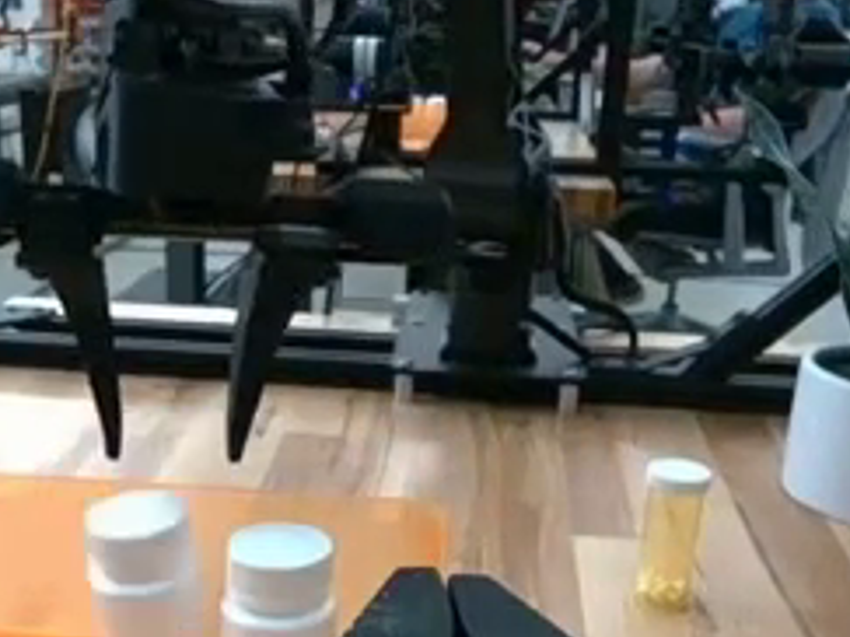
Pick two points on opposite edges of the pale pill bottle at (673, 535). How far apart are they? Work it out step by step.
Physical span ≈ 6.7 cm
Edge pixels: (668, 607), (680, 461)
Span in pixels = sqrt((680 - 668)^2 + (607 - 461)^2) = 146 px
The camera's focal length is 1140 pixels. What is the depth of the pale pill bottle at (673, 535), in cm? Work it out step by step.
Distance = focal length * physical span / span in pixels = 1140 * 6.7 / 146 = 52.3 cm
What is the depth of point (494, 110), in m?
0.668
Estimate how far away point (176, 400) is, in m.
0.745
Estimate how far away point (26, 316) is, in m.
0.845
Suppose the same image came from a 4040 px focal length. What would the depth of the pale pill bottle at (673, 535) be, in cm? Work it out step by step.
Distance = focal length * physical span / span in pixels = 4040 * 6.7 / 146 = 185.4 cm
